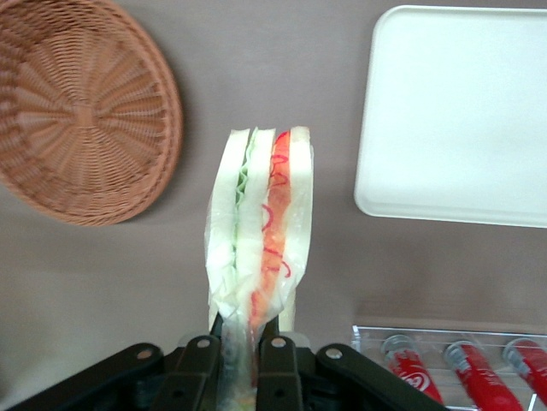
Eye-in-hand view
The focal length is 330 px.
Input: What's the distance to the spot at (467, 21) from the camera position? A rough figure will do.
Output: 399 millimeters
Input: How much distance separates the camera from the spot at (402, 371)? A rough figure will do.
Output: 457 millimeters
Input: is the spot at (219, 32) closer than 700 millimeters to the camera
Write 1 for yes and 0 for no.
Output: 1
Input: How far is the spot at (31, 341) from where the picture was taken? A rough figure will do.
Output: 599 millimeters
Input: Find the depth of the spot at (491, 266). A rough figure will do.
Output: 487 millimeters
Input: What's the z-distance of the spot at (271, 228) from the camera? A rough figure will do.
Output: 133 millimeters
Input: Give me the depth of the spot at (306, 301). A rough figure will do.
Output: 529 millimeters
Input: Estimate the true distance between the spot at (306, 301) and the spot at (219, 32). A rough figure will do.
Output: 408 millimeters
